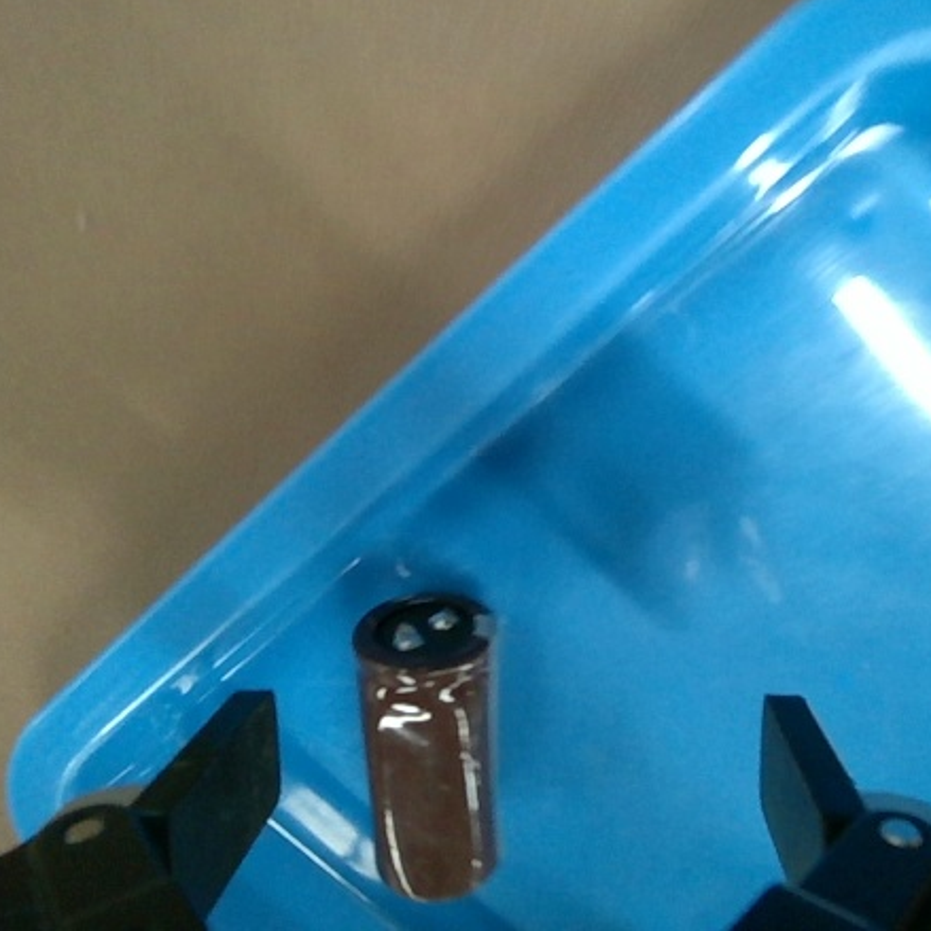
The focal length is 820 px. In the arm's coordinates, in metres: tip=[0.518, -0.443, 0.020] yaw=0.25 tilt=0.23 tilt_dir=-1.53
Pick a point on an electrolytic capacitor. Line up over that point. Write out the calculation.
Electrolytic capacitor: pixel (431, 745)
Spot straight below the gripper: (531, 666)
Error right in the image ≈ -0.017 m
Error up in the image ≈ 0.002 m
Image right, in the arm's axes = (cos(yaw), sin(yaw)) = (cos(0.25), sin(0.25)) = (0.969, 0.247)
Image up, in the arm's axes = (-sin(yaw), cos(yaw)) = (-0.247, 0.969)
Move = error right × image right + error up × image up = -0.017 × (0.969, 0.247) + 0.002 × (-0.247, 0.969) = (-0.017, -0.002) m
New position = tip + move = (0.518, -0.443) + (-0.017, -0.002) = (0.501, -0.445) m
Length of the move = √((-0.017)² + (-0.002)²) = 0.017 m
Lined up before the move (within 0.02 m)? 0.017 < 0.02, so yes
